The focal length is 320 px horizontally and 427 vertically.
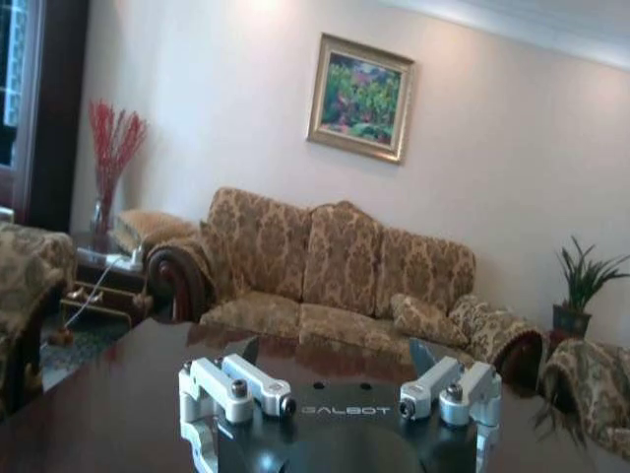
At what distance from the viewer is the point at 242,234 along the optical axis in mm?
2345

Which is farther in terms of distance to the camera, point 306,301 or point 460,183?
point 460,183

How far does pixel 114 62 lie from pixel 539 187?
3678 mm

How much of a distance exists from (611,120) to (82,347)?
4.373 m

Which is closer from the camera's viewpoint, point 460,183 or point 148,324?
point 148,324

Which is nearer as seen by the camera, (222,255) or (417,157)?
(222,255)

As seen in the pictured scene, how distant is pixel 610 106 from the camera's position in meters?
2.815

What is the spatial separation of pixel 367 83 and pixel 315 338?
5.657 feet

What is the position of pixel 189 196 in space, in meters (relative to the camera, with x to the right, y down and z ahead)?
(-1.062, -0.266, 2.644)

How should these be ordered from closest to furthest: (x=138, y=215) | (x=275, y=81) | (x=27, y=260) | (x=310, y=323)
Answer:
1. (x=27, y=260)
2. (x=310, y=323)
3. (x=138, y=215)
4. (x=275, y=81)

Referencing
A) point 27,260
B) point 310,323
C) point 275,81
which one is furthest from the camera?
point 275,81

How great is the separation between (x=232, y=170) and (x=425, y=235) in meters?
1.687

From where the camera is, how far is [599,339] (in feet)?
9.130

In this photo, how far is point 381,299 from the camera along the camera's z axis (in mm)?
2382

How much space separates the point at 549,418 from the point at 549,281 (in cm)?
198.1

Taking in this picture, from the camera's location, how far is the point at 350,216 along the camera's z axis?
2.481 m

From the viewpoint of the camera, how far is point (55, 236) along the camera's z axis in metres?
1.331

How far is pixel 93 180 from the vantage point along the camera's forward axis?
2.594 m

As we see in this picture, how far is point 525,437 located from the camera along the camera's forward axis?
1056 mm

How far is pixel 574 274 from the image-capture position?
8.631 feet

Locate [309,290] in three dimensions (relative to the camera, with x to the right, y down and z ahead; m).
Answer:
(-0.064, 0.275, 2.336)

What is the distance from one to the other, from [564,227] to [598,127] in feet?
2.361

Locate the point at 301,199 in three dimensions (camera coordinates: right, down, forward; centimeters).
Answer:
(-14.0, -25.3, 270.9)
